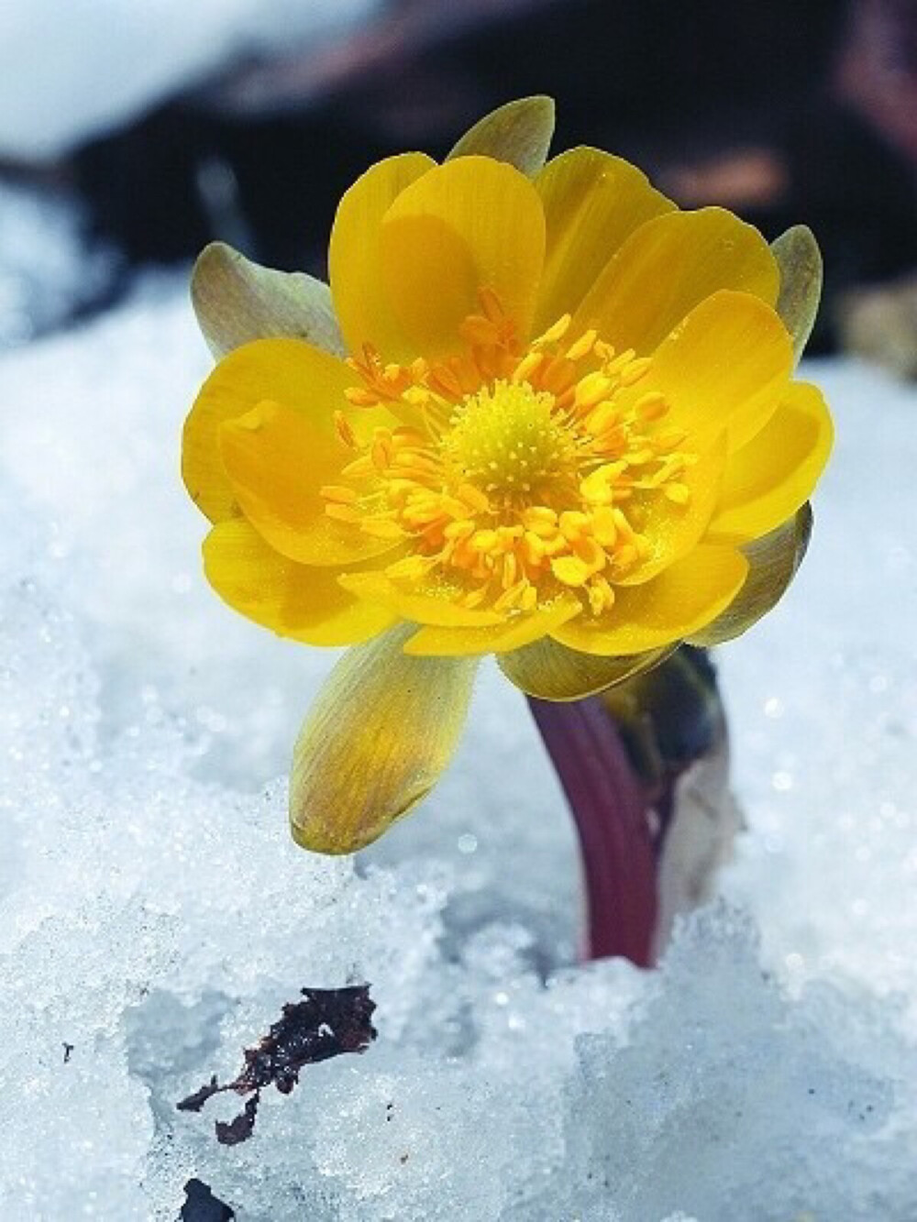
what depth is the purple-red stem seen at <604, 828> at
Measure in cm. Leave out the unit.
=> 17.4
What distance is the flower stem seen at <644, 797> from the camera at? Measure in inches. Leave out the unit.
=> 7.0
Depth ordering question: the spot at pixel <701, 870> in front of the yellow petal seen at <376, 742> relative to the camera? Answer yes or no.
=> No.
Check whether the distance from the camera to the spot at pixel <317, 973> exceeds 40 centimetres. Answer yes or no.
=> No.
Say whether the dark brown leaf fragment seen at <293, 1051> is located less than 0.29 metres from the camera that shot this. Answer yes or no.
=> Yes.
